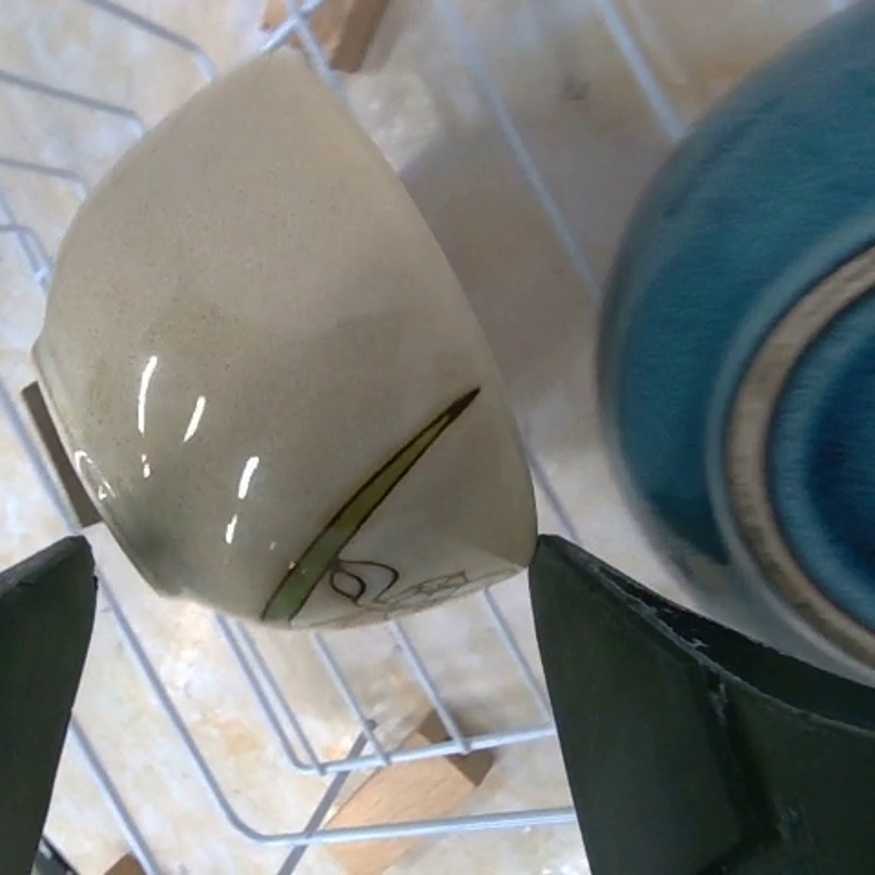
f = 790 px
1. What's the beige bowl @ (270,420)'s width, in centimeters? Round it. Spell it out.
seven centimetres
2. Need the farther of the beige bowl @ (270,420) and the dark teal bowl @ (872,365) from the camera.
the beige bowl
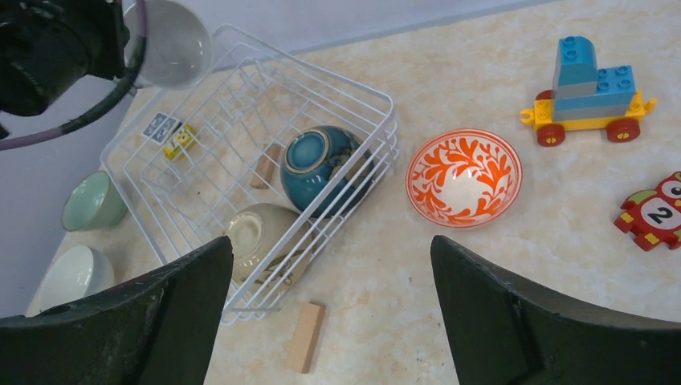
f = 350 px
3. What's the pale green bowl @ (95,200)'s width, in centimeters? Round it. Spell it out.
eleven centimetres
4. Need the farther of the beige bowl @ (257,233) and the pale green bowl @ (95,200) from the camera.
the pale green bowl
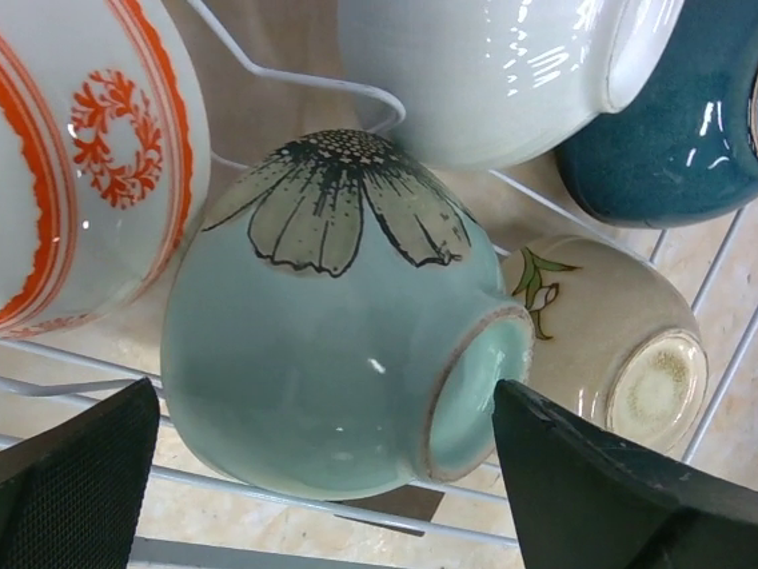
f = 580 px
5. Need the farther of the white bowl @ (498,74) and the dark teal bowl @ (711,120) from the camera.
the dark teal bowl
